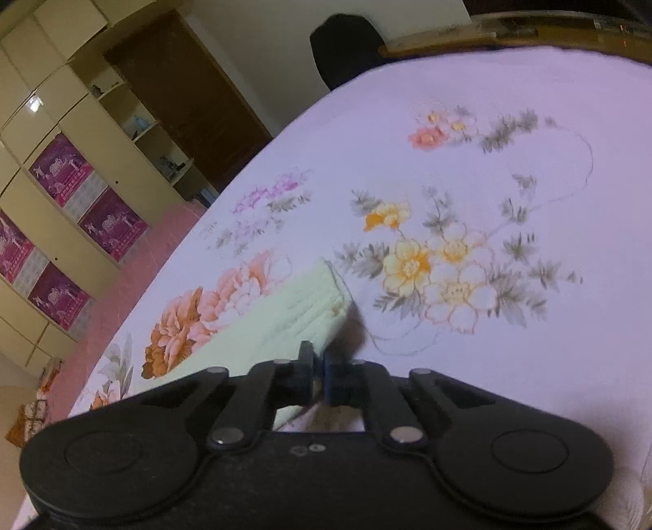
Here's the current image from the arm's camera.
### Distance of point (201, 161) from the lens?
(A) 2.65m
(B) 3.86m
A

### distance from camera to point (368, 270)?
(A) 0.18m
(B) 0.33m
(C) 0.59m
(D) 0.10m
A

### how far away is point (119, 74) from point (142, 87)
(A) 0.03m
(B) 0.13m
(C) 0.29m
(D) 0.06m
C

